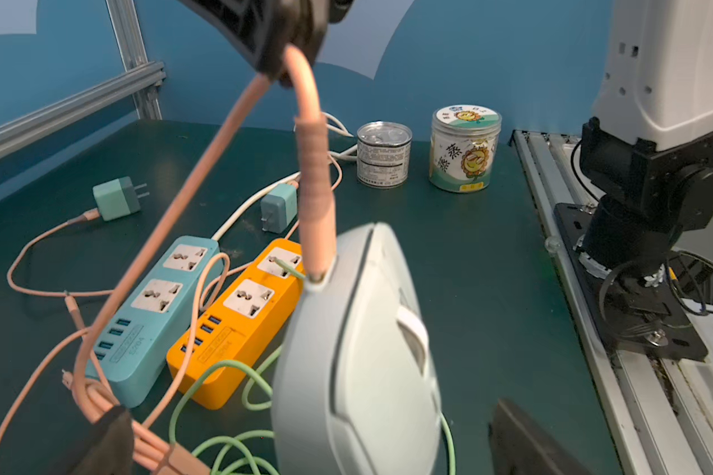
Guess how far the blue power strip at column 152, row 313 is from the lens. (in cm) Estimated at 30.4 cm.
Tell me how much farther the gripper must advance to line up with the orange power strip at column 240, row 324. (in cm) The orange power strip at column 240, row 324 is 15.5 cm ahead.
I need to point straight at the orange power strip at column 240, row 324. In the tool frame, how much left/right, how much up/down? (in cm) Shift 5.4 cm to the left and 12.8 cm down.
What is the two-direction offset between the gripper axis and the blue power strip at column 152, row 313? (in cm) The sideways and vertical offset from the gripper's axis to the blue power strip at column 152, row 313 is 12.7 cm to the left and 12.9 cm down.
